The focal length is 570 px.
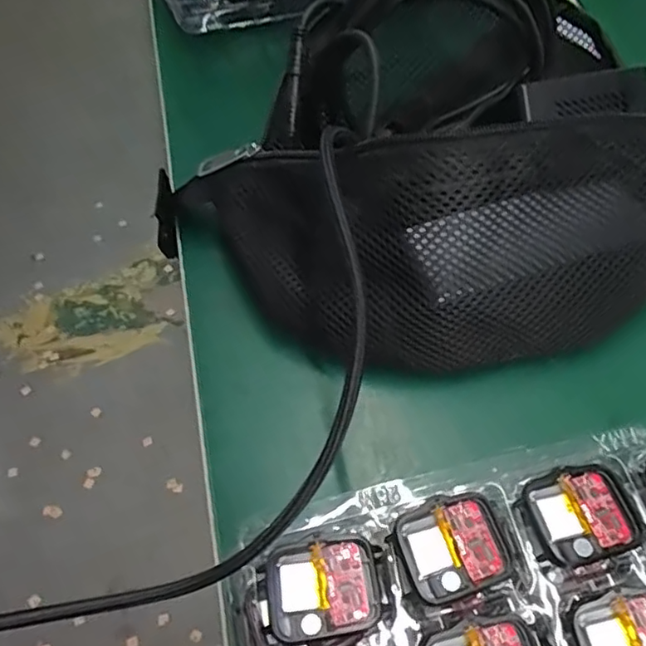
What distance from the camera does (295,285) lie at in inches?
12.22

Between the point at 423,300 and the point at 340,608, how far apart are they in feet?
0.457

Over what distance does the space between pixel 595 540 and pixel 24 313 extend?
1.159 metres

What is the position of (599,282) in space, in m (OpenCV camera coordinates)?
(0.142, -0.020, 0.287)

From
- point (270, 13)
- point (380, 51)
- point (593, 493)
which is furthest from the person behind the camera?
point (270, 13)

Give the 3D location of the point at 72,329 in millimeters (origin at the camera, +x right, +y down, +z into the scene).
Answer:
(-476, 16, 1149)

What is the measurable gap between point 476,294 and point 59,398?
0.986 metres

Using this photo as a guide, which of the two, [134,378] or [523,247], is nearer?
[523,247]

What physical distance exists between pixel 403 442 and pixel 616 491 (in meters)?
0.103

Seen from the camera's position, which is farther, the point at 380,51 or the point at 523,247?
the point at 380,51

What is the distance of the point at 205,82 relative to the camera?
1.664 feet

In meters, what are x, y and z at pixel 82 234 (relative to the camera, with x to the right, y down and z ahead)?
(-0.529, -0.191, 1.343)

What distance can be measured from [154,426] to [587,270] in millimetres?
897

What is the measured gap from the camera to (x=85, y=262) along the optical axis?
4.466 ft

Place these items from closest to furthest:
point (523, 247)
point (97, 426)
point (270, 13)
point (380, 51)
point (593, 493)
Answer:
point (593, 493) → point (523, 247) → point (380, 51) → point (270, 13) → point (97, 426)

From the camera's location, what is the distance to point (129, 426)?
103.7 centimetres

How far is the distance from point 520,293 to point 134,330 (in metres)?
0.990

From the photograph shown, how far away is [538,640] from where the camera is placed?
203 millimetres

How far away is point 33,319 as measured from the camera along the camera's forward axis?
114.2 cm

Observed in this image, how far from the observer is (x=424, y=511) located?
23.1 cm

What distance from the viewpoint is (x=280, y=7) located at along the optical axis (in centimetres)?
47.1

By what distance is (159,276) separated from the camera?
1.199 m
